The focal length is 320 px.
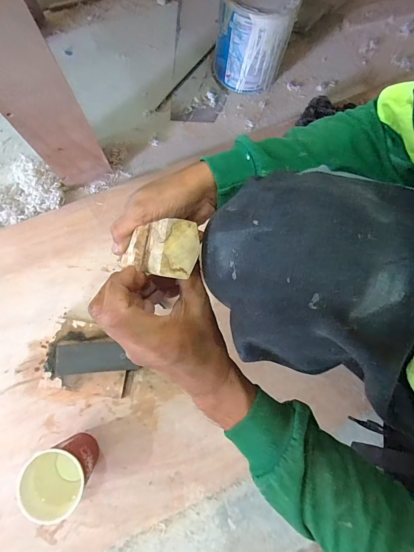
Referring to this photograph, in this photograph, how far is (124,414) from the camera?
1.978 ft

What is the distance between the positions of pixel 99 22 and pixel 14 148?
0.433 meters

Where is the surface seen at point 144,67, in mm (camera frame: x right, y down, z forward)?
(-160, -537, 747)

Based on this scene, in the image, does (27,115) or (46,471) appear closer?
(27,115)

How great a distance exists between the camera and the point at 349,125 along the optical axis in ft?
1.102

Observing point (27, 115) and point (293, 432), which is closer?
point (293, 432)

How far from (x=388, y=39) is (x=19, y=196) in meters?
1.017

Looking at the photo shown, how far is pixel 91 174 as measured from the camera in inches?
25.86

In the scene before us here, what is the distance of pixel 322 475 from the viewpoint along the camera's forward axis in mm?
307

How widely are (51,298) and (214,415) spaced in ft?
1.479

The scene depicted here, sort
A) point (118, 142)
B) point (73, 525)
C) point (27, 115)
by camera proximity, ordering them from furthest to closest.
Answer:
point (118, 142), point (73, 525), point (27, 115)

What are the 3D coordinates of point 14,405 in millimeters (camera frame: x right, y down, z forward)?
(-351, 228, 595)

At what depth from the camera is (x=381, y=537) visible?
29.5 centimetres

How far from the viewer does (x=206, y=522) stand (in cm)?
59.7

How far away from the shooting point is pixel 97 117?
2.510ft

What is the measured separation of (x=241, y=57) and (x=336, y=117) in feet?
1.451

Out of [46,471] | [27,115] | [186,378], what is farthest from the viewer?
[46,471]

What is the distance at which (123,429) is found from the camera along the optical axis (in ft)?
1.958

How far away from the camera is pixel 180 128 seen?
2.401 ft

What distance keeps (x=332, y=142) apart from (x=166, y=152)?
0.469 metres

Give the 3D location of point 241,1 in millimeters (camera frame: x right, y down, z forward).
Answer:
(67, -532, 555)

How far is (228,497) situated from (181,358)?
46.3 centimetres

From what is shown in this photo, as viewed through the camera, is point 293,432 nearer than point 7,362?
Yes
